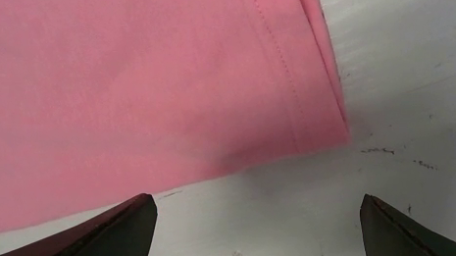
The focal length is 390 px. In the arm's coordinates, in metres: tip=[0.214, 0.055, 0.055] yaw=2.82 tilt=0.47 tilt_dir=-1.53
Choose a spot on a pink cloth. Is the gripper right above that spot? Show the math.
Pink cloth: pixel (141, 55)
Where the gripper would land: (278, 154)
Gap right in the picture ≈ -0.065 m
Gap up in the picture ≈ 0.047 m
Picture right, in the arm's axes = (cos(yaw), sin(yaw)) = (cos(2.82), sin(2.82)) = (-0.949, 0.316)
Picture up, in the arm's axes = (-sin(yaw), cos(yaw)) = (-0.316, -0.949)
Move = gap right · picture right + gap up · picture up = -0.065 · (-0.949, 0.316) + 0.047 · (-0.316, -0.949) = (0.047, -0.065) m
New position = tip + move = (0.214, 0.055) + (0.047, -0.065) = (0.261, -0.010) m
Distance to move = √(0.047² + (-0.065)²) = 0.080 m
Lined up (within 0.02 m)? 0.080 ≥ 0.02, so no
